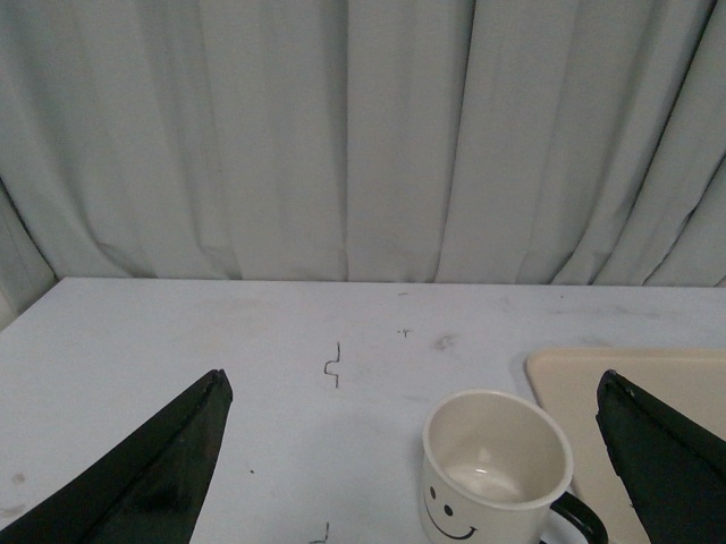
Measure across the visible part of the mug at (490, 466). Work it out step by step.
Physical size ~ 9.0 cm
Edge pixels: (422, 466), (572, 466)
Size in the image = 572 - 422 = 150 px
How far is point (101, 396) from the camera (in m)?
0.439
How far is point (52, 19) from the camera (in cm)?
42.9
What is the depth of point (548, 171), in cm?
50.7
